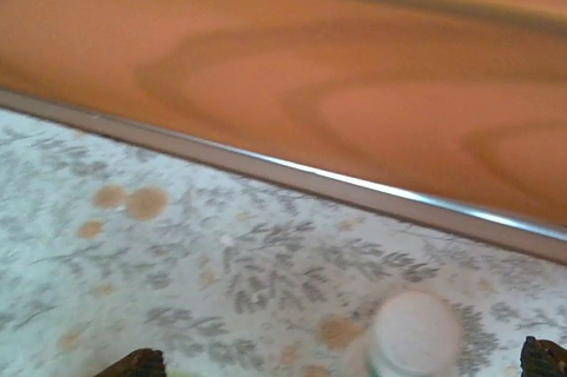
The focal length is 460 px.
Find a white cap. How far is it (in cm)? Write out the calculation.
Position in the image: (417, 332)
Opposite edges: (386, 301), (450, 365)
Apparent size = sqrt((450 - 386)^2 + (365 - 301)^2) = 91 px
Actual size: about 3.8 cm
Depth = focal length * actual size / apparent size = 460 * 3.8 / 91 = 19.2 cm
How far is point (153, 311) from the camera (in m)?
0.377
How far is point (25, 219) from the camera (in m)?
0.431
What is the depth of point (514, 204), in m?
0.435
